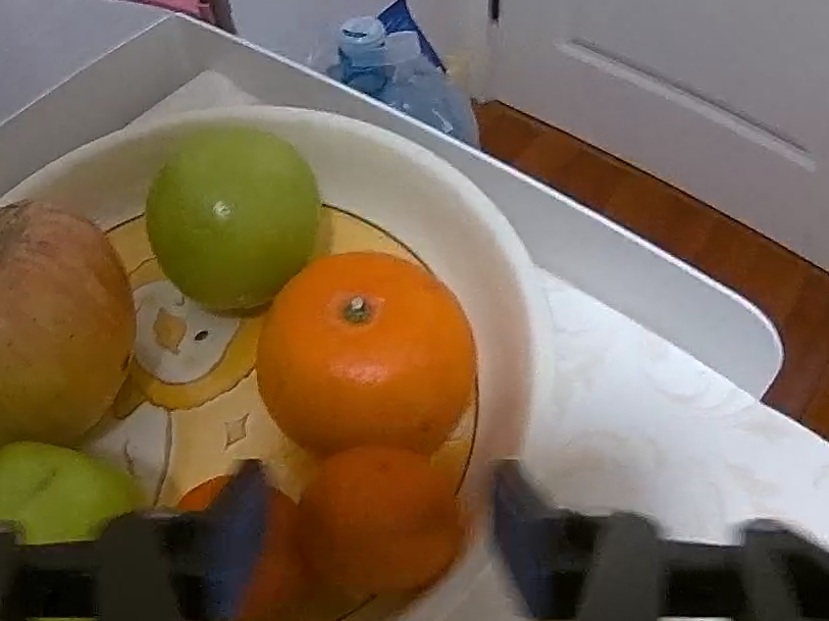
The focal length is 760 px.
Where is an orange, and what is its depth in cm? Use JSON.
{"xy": [365, 354], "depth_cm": 18.1}
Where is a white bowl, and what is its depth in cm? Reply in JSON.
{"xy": [376, 174], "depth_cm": 24.8}
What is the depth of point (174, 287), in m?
0.23
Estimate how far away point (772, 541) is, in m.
0.08
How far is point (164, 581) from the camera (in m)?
0.08
